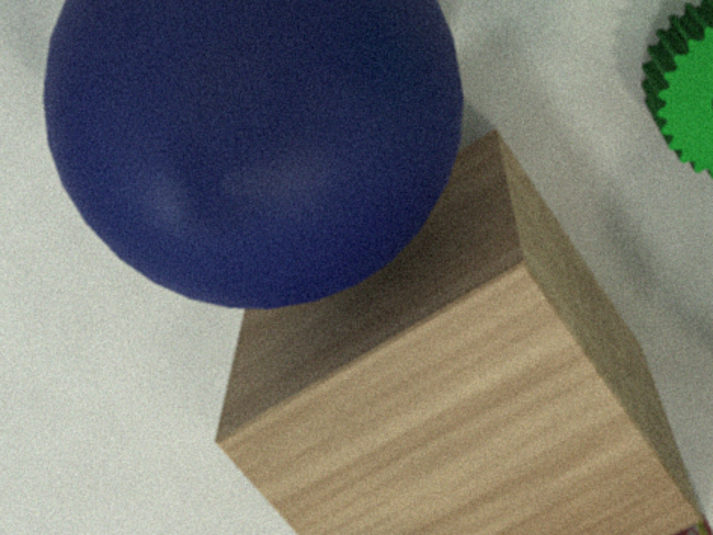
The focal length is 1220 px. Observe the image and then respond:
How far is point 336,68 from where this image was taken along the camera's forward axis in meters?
0.146

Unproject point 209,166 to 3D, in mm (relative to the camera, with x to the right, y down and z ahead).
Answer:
(-17, -12, 146)

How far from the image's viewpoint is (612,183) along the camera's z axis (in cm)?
20.7

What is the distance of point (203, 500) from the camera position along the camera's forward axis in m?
0.239

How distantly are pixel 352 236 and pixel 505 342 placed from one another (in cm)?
2.6

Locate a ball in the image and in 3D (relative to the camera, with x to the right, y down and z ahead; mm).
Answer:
(253,103), at (-12, -19, 144)

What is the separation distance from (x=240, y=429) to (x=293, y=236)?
0.110 feet

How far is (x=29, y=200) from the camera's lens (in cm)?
21.2

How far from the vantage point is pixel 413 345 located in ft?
0.537

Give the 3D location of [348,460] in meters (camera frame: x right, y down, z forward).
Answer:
(-0.001, 0.027, 0.172)

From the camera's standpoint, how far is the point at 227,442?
17.1 centimetres

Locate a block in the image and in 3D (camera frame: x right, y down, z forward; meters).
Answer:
(459, 417), at (0.014, 0.021, 0.169)

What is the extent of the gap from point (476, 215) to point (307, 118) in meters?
0.042

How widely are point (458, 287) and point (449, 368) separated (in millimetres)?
11

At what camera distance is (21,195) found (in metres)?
0.211

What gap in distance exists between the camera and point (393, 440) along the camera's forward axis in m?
0.171
